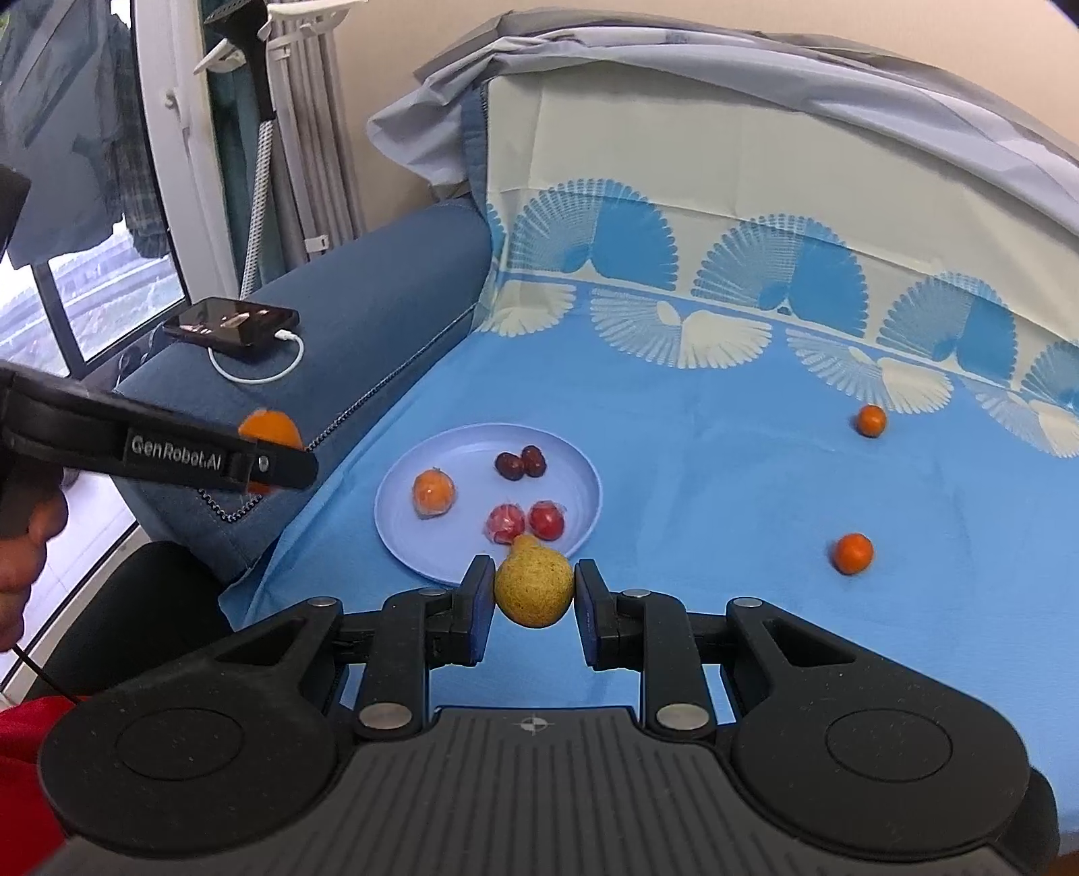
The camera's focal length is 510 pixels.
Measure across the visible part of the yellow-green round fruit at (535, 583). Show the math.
True size ≈ 2.3 cm
Opposite edges: (514, 622), (554, 550)
Apparent size = √((554 − 514)² + (622 − 550)²) = 82 px
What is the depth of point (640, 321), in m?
0.719
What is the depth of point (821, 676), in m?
0.061
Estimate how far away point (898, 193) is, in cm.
52.3
